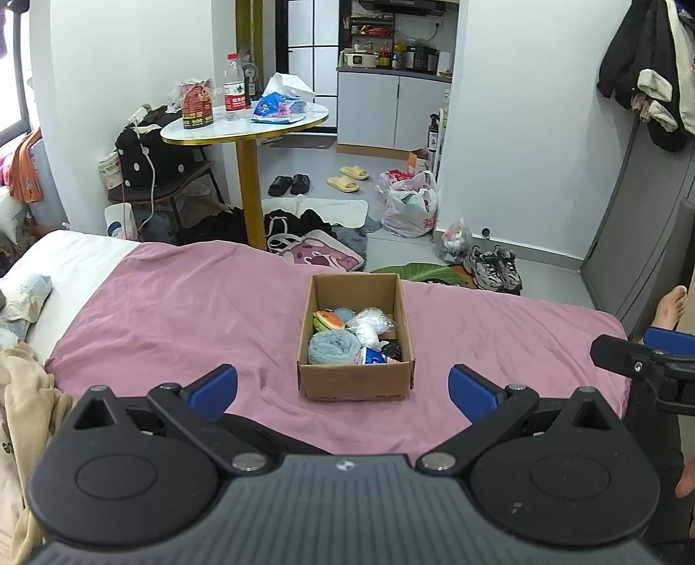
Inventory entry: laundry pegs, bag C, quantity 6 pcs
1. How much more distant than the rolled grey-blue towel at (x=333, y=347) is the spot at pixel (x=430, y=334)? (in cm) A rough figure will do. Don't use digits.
Eleven centimetres.
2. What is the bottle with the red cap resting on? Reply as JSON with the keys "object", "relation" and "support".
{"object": "bottle with red cap", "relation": "on", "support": "round table"}
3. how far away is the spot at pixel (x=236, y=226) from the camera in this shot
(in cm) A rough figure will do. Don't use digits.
One hundred thirty-nine centimetres.
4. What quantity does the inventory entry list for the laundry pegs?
6 pcs
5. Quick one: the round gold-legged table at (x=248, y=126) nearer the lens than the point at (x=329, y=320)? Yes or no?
No.
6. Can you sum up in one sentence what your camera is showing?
A cardboard box of assorted items sits on a pink sheet in a lived-in room, with a round table, shoes and bags behind it and a kitchen area at the back.
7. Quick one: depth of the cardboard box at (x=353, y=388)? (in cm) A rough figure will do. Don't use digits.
Forty-four centimetres.
